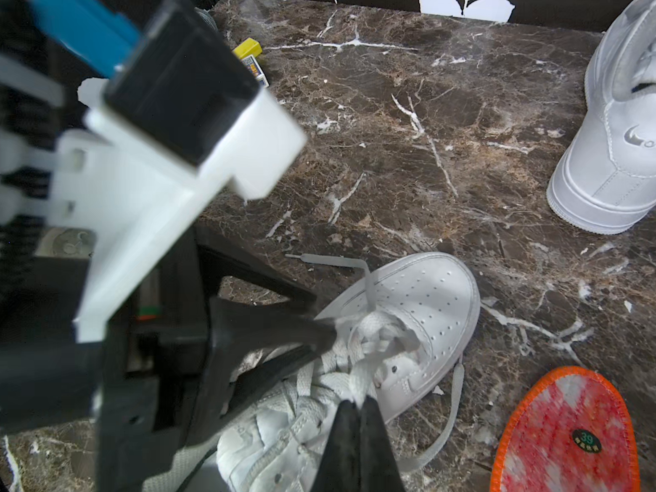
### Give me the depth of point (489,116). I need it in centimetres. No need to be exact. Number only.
32

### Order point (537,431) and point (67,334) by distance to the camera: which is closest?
point (67,334)

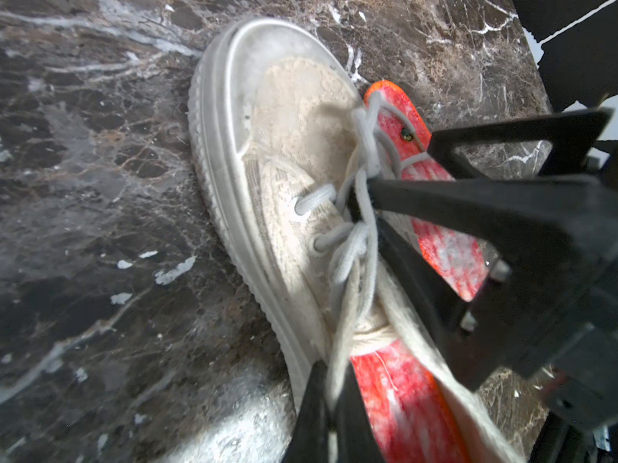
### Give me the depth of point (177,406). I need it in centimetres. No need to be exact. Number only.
12

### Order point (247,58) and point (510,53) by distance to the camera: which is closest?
point (247,58)

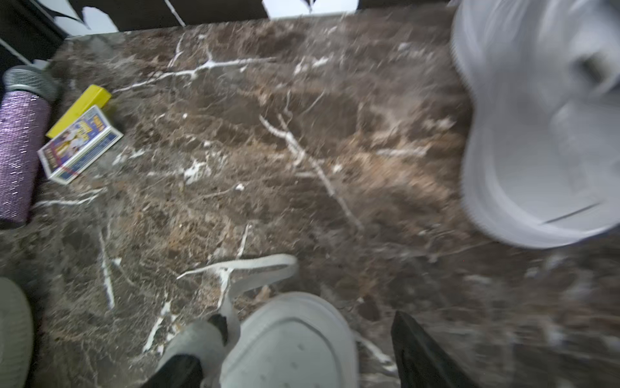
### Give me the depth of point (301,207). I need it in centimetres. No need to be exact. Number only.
20

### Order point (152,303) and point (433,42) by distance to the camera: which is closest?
point (152,303)

